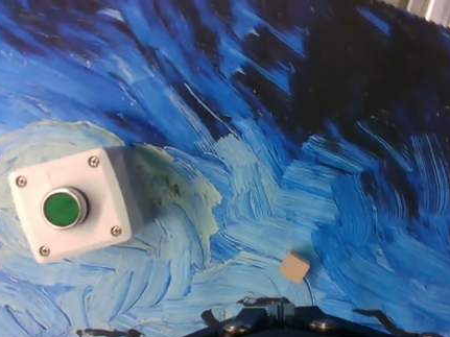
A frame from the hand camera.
Q1. How much is the width of the green round button? Roughly is fine. Tell me briefly.
A1. The green round button is approximately 2 centimeters in width.

Q2. Estimate the true distance between the tiny tan small block at (293, 269) and the green round button at (62, 209). Roughly is fine. Answer in a sentence.
A2. The distance separating the tiny tan small block at (293, 269) and the green round button at (62, 209) is roughly 18 centimeters.

